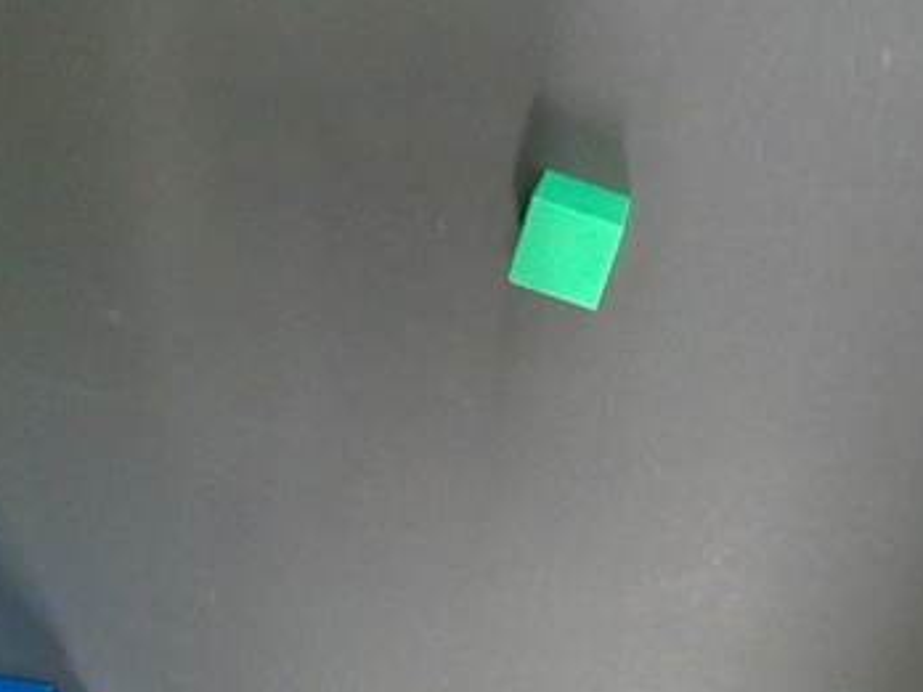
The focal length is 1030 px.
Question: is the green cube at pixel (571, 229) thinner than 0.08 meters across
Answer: Yes.

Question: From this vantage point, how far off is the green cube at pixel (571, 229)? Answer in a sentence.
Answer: The distance between the lens and the green cube at pixel (571, 229) is 0.375 meters.

